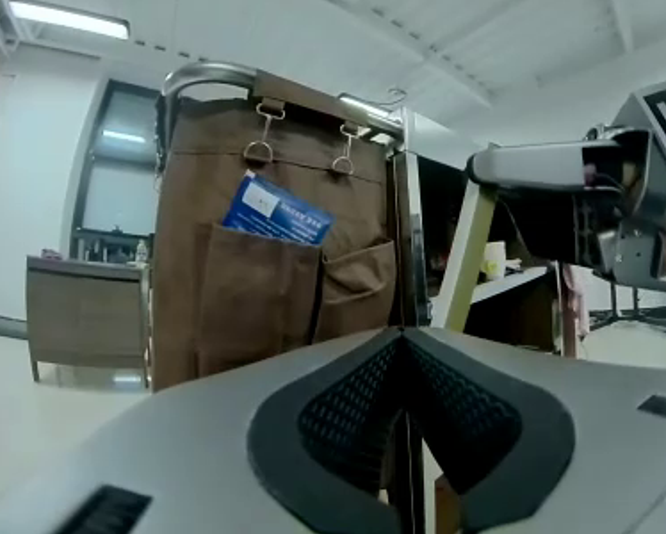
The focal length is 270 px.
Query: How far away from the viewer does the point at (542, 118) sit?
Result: Looks like 2268 mm.
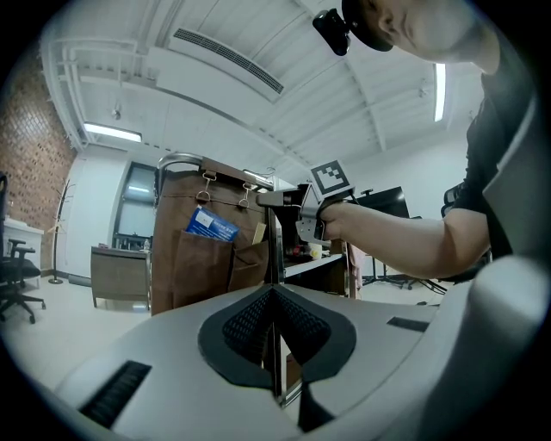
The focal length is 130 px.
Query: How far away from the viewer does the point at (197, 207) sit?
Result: Looks like 241 mm.
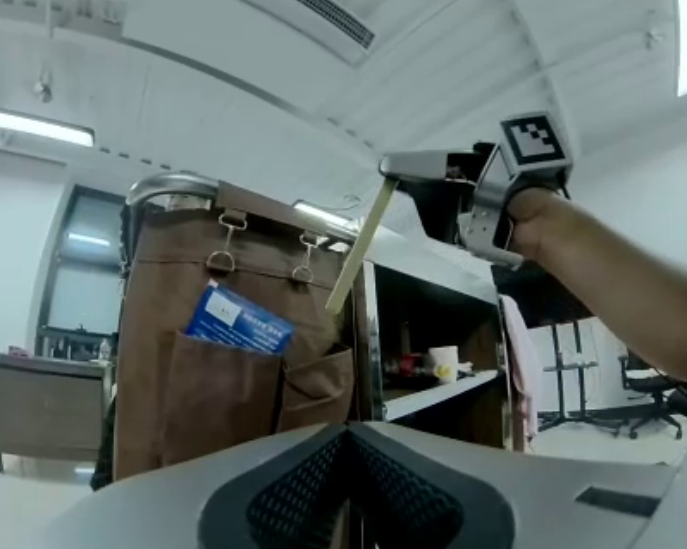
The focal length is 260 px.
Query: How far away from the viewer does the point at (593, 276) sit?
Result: Looks like 187 mm.
